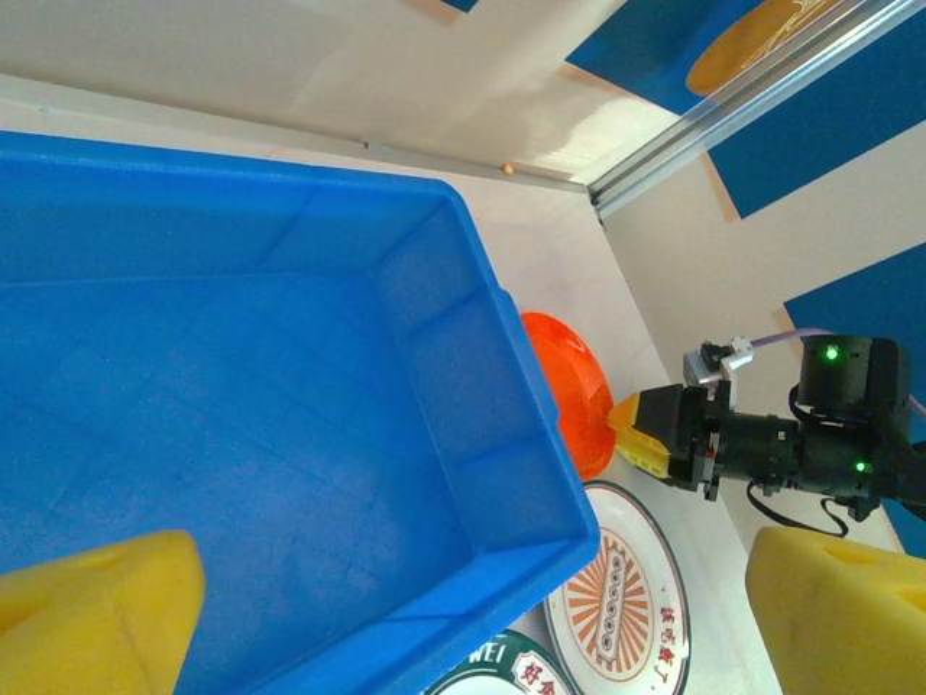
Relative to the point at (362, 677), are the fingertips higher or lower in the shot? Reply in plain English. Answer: The fingertips are higher in the shot.
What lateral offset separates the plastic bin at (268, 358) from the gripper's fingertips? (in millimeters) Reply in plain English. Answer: The sideways correction needed to align the end effector with the plastic bin at (268, 358) is 118 millimetres to the left.
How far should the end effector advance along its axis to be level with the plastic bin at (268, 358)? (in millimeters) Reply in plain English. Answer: The forward distance from the fingertips along the tool axis to the plastic bin at (268, 358) is 227 millimetres.
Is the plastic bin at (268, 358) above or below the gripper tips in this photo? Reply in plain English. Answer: In the photo, the plastic bin at (268, 358) is above the gripper tips.
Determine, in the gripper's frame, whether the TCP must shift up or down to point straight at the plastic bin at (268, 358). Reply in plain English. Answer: In the gripper's frame, the vertical direction toward the plastic bin at (268, 358) is down.
